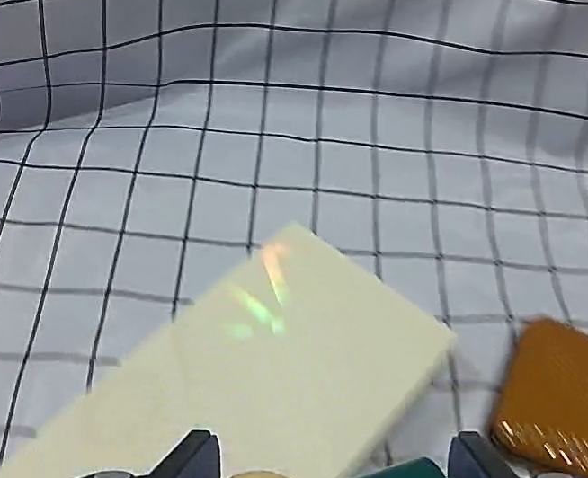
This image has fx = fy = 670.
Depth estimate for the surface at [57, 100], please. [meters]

Around 0.384 m

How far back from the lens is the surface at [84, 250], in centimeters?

Around 33.9 cm

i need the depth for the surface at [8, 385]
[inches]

Around 11.3 in

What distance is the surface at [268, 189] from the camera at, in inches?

Around 14.9 in

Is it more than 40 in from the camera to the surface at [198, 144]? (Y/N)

N

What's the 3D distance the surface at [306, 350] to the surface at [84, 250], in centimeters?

Around 14.6 cm

